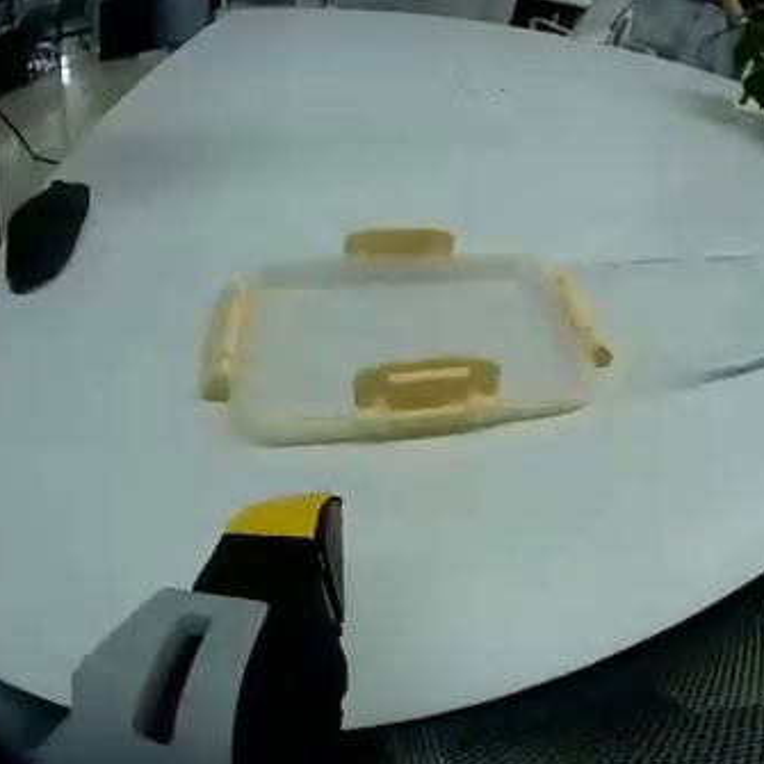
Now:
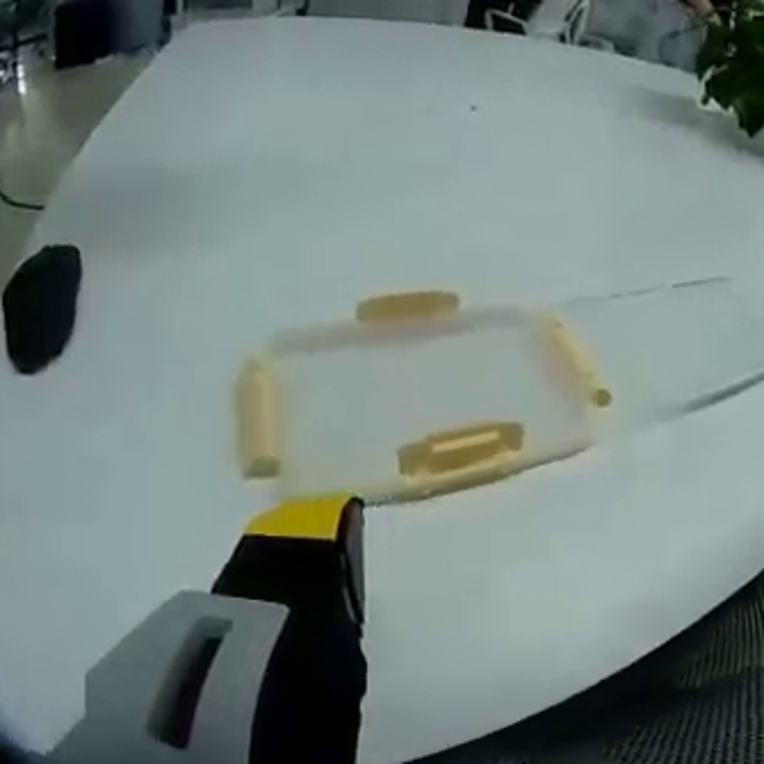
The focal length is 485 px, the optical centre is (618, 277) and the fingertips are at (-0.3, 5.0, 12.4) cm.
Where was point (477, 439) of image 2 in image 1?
[442, 373]
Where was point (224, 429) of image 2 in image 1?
[192, 351]
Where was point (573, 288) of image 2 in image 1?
[584, 250]
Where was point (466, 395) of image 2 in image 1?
[449, 338]
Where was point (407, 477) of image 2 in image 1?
[363, 411]
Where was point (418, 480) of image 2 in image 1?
[375, 414]
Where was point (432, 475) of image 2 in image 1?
[391, 411]
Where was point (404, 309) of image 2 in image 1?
[395, 247]
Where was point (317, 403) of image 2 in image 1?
[290, 334]
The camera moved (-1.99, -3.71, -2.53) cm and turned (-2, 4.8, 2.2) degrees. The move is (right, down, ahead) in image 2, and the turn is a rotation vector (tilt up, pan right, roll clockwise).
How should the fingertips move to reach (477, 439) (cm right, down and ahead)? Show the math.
In image 1: (442, 373)
Lens distortion: small
Without the rotation = (442, 373) rotated by (2, -4.8, -2.2) degrees = (399, 366)
Parallax in x = 399 - 477 = -78 px
Pixels from centre = 399 - 618 = -219 px
Depth = (focal length × move right - pixels from centre × move ahead) / parallax = (485 × (-1.99) - (-219) × (-2.53)) / (-78) = (-965.15 - 554.07) / (-78) = -1519.22 / (-78) = 19.5 cm
Right of the camera ≈ -6.1 cm
Down from the camera ≈ 7.0 cm
Offset = (right, down, depth) - fingertips = (-6.1, 7.0, 19.5) - (-0.3, 5.0, 12.4) = (-5.8, 2.0, 7.1) cm
Between the fingers? no
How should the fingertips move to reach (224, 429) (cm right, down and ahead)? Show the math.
In image 1: (192, 351)
Lens distortion: too large to triangulate
Estimated depth ≈ 17.1 cm
Right of the camera ≈ -19.5 cm
Down from the camera ≈ 7.5 cm
Offset = (right, down, depth) - fingertips = (-19.5, 7.5, 17.1) - (-0.3, 5.0, 12.4) = (-19.2, 2.5, 4.7) cm
Between the fingers? no
